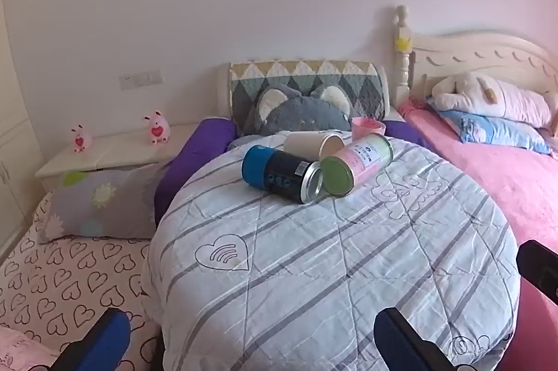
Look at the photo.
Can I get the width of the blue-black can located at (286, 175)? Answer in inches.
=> Somewhere near 2.4 in.
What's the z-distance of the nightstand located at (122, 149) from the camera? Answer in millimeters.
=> About 1373 mm from the camera.
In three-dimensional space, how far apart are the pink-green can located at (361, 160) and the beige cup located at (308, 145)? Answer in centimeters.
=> Around 9.7 cm, point to point.
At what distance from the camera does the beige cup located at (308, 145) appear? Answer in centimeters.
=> The beige cup located at (308, 145) sits about 46.8 cm away.
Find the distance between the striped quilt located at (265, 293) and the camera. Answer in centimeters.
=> Maybe 30.4 cm.
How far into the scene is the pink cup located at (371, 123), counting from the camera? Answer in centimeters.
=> About 52.2 cm from the camera.
